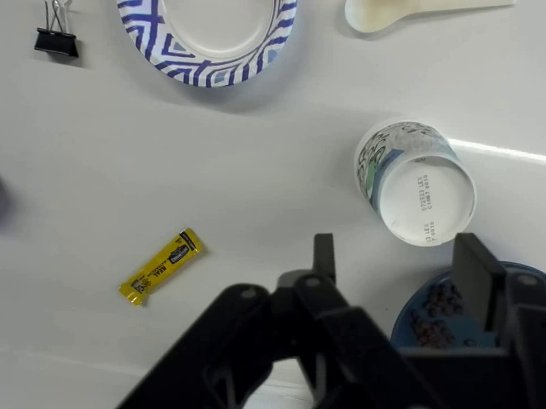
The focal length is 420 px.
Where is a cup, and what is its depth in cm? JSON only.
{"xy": [415, 182], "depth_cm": 27.8}
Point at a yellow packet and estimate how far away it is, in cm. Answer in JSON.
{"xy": [185, 246], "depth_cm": 43.3}
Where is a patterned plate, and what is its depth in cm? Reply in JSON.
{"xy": [220, 69], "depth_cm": 36.7}
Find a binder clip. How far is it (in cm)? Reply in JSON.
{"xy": [56, 40], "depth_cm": 38.0}
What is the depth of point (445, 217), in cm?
28.5
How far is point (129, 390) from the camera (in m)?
0.496
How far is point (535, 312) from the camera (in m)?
0.101
